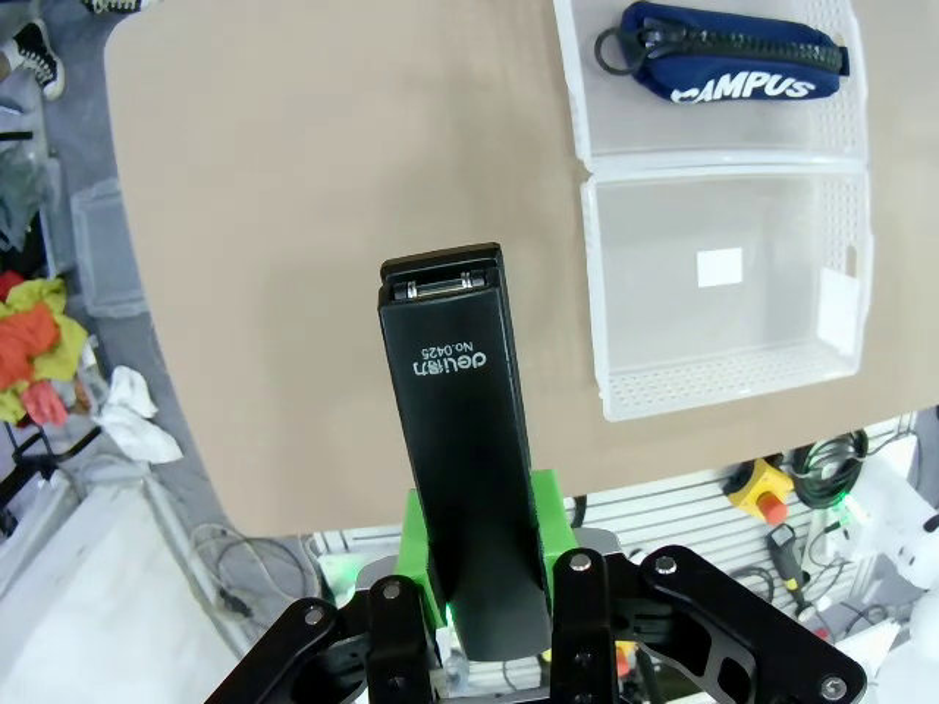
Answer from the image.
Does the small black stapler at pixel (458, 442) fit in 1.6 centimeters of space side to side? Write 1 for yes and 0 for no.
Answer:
0
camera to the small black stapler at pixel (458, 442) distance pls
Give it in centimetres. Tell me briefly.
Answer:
11.7 centimeters.
